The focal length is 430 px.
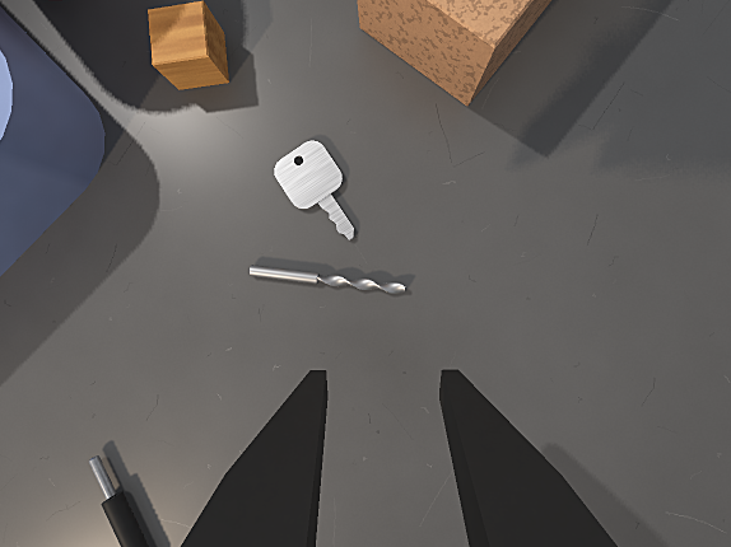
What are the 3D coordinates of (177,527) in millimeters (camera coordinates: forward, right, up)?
(177, -77, -104)

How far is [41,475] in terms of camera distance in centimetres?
18.0

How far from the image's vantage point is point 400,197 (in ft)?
0.574

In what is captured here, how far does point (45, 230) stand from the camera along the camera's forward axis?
18.2 centimetres

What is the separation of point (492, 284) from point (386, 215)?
0.166ft

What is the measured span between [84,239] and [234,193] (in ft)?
0.226

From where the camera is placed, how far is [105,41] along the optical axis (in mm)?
182

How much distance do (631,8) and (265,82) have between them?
0.498 feet

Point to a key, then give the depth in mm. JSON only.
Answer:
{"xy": [313, 182], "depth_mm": 173}

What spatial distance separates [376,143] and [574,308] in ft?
0.340

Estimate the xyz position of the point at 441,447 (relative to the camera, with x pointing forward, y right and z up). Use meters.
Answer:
(0.173, 0.030, -0.069)

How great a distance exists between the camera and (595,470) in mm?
170

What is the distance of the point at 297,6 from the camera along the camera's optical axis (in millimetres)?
178

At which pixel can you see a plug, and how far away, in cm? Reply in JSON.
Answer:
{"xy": [122, 520], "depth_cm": 17.0}

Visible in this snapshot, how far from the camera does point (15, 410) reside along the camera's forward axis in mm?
181

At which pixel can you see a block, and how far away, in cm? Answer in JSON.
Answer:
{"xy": [187, 45], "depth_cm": 15.7}

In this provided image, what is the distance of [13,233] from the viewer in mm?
169
